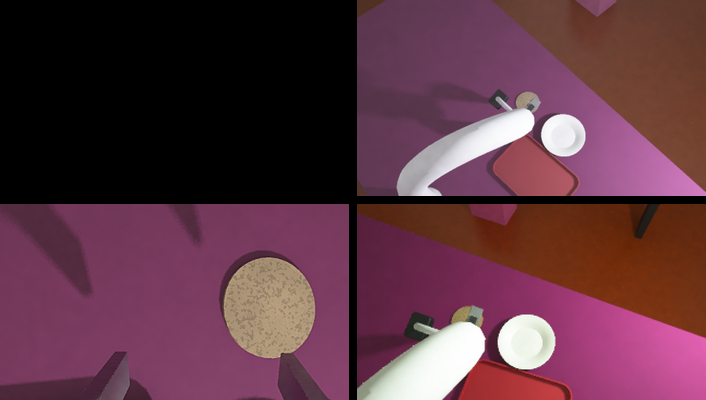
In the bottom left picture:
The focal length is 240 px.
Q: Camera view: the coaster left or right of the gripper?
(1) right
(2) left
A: (1) right
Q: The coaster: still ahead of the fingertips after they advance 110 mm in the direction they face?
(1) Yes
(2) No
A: (2) No
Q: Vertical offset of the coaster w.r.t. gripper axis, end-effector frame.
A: up 15 mm
